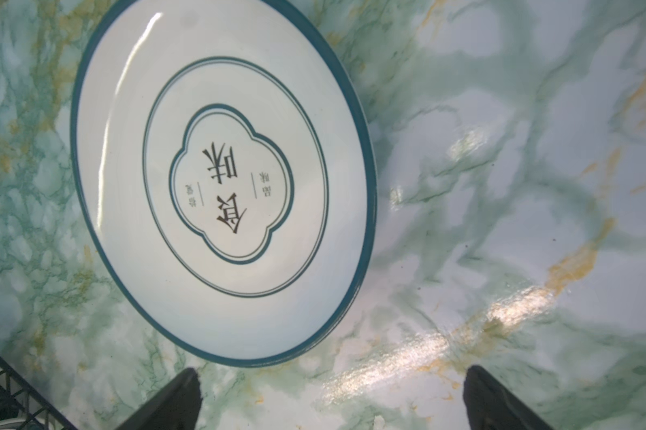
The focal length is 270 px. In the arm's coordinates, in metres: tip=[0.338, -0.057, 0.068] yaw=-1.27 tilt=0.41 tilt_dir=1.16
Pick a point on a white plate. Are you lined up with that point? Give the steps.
White plate: pixel (223, 180)
Where the gripper would land: (360, 303)
Offset right in the image ~ -0.075 m
Offset up in the image ~ 0.062 m
Image right, in the arm's axes = (cos(yaw), sin(yaw)) = (cos(-1.27), sin(-1.27)) = (0.296, -0.955)
Image up, in the arm's axes = (-sin(yaw), cos(yaw)) = (0.955, 0.296)
Move = offset right * image right + offset up * image up = -0.075 * (0.296, -0.955) + 0.062 * (0.955, 0.296) = (0.037, 0.090) m
Target = tip + move = (0.338, -0.057) + (0.037, 0.090) = (0.375, 0.033) m
Length of the move = sqrt(0.037**2 + 0.090**2) = 0.097 m
Lined up (within 0.02 m)? 0.097 >= 0.02, so no
